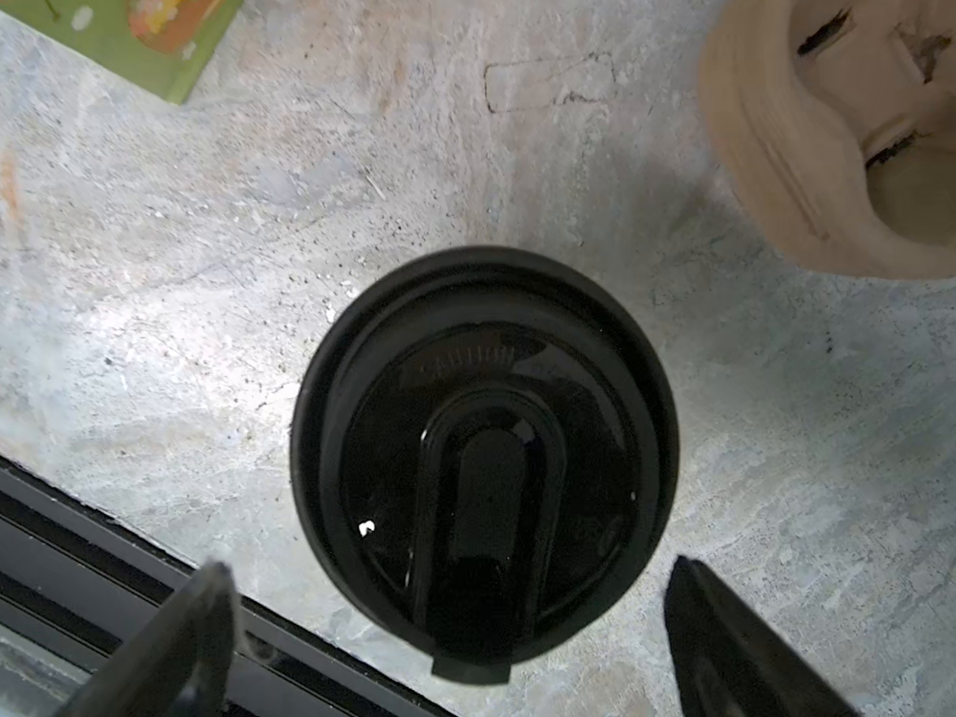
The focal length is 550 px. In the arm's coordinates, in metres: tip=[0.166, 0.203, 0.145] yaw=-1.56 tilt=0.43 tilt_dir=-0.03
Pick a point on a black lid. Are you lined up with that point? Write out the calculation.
Black lid: at (484, 427)
Spot straight below the gripper: (442, 533)
Error right in the picture ≈ 0.008 m
Error up in the picture ≈ 0.022 m
Picture right, in the arm's axes = (cos(yaw), sin(yaw)) = (cos(-1.56), sin(-1.56)) = (0.011, -1.000)
Picture up, in the arm's axes = (-sin(yaw), cos(yaw)) = (1.000, 0.011)
Move = error right × picture right + error up × picture up = 0.008 × (0.011, -1.000) + 0.022 × (1.000, 0.011) = (0.022, -0.008) m
Goal = tip + move = (0.166, 0.203) + (0.022, -0.008) = (0.188, 0.195) m
Distance to move = √(0.022² + (-0.008)²) = 0.023 m
Lined up (within 0.02 m)? 0.023 ≥ 0.02, so no
